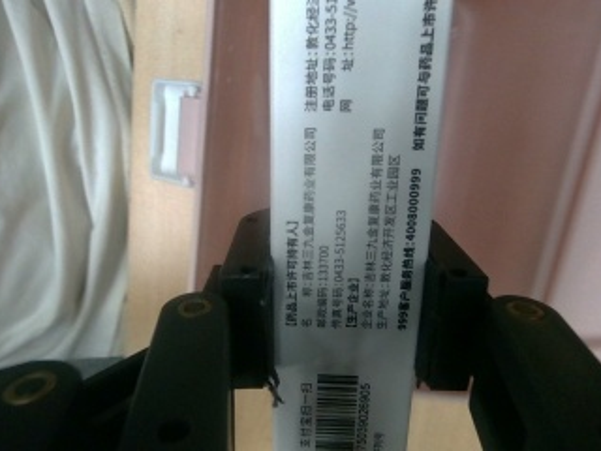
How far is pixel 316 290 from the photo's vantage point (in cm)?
8.2

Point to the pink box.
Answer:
(517, 141)

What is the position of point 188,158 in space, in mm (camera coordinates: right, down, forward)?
(-78, -46, 282)

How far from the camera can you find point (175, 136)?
28.0cm

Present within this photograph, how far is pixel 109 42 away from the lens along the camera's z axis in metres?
0.283

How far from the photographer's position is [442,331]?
0.078 metres

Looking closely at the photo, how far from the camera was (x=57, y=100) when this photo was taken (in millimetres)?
282

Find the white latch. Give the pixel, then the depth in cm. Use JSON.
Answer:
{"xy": [175, 132], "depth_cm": 28.0}

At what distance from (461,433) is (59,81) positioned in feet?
1.392

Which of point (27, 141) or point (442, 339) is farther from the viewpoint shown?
point (27, 141)

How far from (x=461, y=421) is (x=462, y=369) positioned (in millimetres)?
324

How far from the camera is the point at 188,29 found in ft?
0.862

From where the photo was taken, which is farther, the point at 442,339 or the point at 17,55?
the point at 17,55

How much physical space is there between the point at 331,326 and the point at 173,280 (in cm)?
25.5

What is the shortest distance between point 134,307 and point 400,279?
289 millimetres

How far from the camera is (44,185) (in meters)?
0.286

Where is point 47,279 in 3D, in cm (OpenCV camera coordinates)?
(-18.9, 4.0, 30.1)

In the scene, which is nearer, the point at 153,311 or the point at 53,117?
the point at 53,117

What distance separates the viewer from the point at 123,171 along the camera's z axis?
30.5 centimetres
